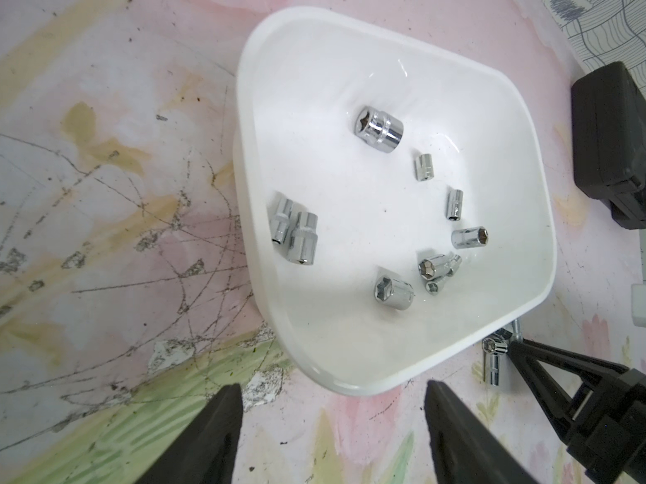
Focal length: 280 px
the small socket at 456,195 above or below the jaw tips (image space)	above
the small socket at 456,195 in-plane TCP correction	11.4 centimeters to the right / 0.8 centimeters up
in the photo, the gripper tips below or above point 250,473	above
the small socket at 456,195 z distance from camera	25.9 centimeters
